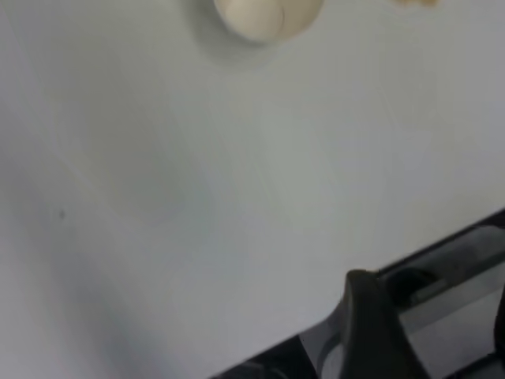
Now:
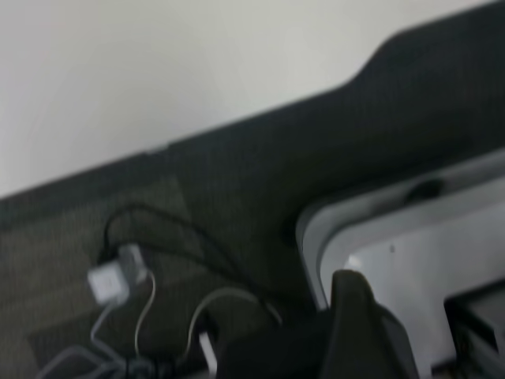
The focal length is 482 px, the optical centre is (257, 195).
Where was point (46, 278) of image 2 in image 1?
out of view
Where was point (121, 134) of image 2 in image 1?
out of view
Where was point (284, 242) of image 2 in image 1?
hidden
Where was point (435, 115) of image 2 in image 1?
hidden
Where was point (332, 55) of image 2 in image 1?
[313, 308]
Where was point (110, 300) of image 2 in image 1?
out of view
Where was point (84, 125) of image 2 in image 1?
out of view
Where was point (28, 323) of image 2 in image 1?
out of view
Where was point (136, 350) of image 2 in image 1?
out of view
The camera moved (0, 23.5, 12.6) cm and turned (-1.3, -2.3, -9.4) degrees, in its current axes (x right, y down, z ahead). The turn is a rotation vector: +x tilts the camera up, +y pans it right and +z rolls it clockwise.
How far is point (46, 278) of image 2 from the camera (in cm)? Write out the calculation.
Match in image 1: out of view, so can't triangulate
Estimated depth ≈ 136.3 cm
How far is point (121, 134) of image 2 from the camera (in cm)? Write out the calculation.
Match in image 1: out of view, so can't triangulate
Estimated depth ≈ 39.8 cm
